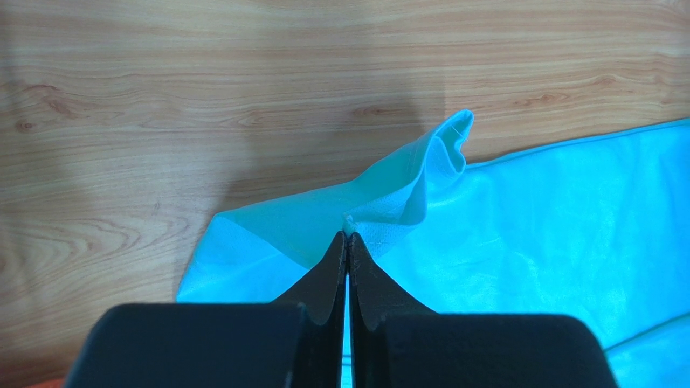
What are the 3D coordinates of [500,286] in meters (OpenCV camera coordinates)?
(0.134, 0.079, 0.309)

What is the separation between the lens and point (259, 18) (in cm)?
21.0

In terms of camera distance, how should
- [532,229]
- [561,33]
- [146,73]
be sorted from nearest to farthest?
[146,73], [561,33], [532,229]

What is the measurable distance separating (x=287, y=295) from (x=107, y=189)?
182mm

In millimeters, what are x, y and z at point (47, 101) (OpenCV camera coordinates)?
(-165, -53, 189)

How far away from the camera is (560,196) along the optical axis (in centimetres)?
30.7

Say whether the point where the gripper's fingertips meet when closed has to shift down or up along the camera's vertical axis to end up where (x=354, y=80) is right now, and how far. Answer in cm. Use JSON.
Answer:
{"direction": "up", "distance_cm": 9.7}

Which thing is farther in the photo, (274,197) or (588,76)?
(588,76)

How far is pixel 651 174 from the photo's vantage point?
334 mm

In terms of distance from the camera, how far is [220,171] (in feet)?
0.73

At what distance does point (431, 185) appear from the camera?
261mm

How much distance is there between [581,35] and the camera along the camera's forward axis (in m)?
0.28

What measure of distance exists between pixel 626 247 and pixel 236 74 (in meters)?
0.39

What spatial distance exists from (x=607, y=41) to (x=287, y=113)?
0.27 m

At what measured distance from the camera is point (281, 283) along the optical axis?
250 millimetres

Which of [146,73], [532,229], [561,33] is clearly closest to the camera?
[146,73]

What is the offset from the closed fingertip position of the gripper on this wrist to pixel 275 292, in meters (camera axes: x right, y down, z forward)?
(-0.053, 0.049, 0.102)

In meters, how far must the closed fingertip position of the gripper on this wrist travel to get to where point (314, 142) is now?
0.10

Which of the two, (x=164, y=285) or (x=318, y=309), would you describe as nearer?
(x=318, y=309)

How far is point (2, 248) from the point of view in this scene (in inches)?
7.78

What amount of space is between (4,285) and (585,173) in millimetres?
432

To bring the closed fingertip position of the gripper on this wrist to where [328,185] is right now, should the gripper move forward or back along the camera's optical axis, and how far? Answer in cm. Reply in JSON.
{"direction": "forward", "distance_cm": 9.6}

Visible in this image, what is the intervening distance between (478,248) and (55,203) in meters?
0.30

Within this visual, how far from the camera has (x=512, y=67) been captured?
0.27 metres

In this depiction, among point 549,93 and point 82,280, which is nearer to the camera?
point 82,280

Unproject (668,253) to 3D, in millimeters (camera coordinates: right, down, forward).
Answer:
(337, 59, 366)

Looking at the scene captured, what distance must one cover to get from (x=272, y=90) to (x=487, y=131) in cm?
16.5
